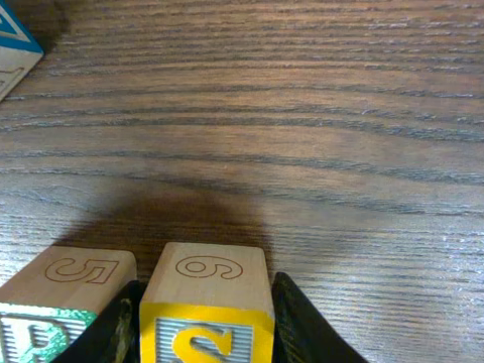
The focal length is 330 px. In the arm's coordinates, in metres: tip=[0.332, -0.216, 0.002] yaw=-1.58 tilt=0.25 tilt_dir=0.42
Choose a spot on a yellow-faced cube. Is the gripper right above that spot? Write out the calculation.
Yellow-faced cube: pixel (206, 304)
Spot straight below the gripper: (195, 297)
Gap right in the picture ≈ 0.004 m
Gap up in the picture ≈ 0.012 m (as if seen from straight overhead; perspective puts the point's pixel below the landing spot)
Picture right, in the arm's axes = (cos(yaw), sin(yaw)) = (cos(-1.58), sin(-1.58)) = (-0.009, -1.000)
Picture up, in the arm's axes = (-sin(yaw), cos(yaw)) = (1.000, -0.009)
Move = gap right * picture right + gap up * picture up = 0.004 * (-0.009, -1.000) + 0.012 * (1.000, -0.009) = (0.012, -0.004) m
New position = tip + move = (0.332, -0.216) + (0.012, -0.004) = (0.344, -0.220) m
Length of the move = sqrt(0.012^2 + (-0.004)^2) = 0.013 m
Lined up (within 0.02 m)? 0.013 < 0.02, so yes
